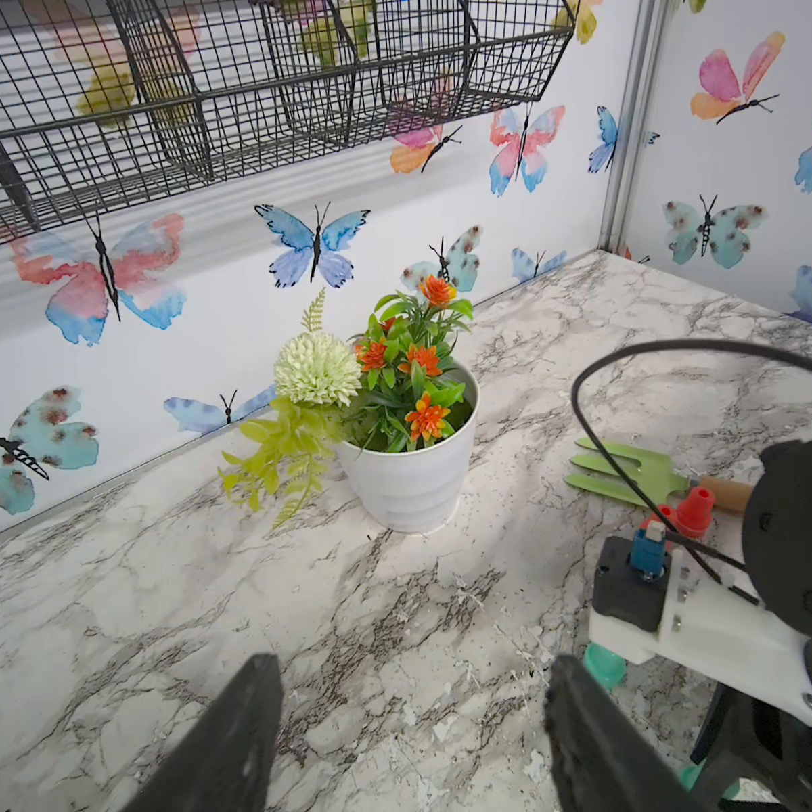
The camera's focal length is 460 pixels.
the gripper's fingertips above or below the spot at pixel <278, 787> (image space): above
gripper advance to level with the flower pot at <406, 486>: 22.8 centimeters
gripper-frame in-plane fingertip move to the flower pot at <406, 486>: right by 0.1 centimeters; down by 11.7 centimeters
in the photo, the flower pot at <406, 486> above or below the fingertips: above
